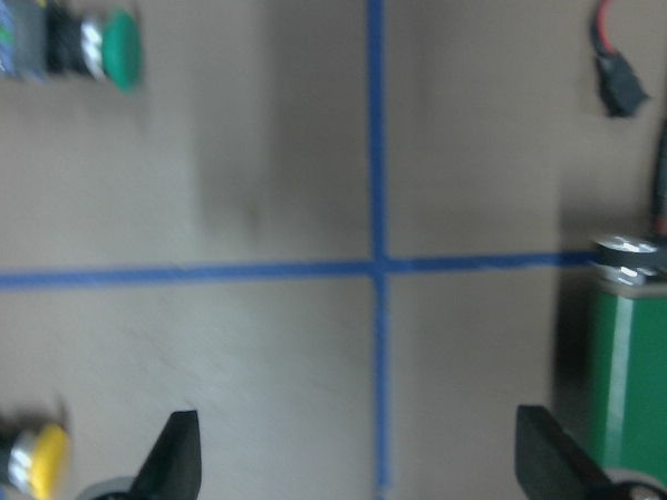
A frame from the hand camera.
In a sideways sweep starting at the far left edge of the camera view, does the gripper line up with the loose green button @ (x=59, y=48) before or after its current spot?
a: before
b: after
a
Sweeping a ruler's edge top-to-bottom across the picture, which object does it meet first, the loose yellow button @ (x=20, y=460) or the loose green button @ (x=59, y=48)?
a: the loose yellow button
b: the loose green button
b
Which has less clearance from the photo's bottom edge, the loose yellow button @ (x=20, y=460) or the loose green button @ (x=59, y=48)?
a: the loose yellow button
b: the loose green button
a
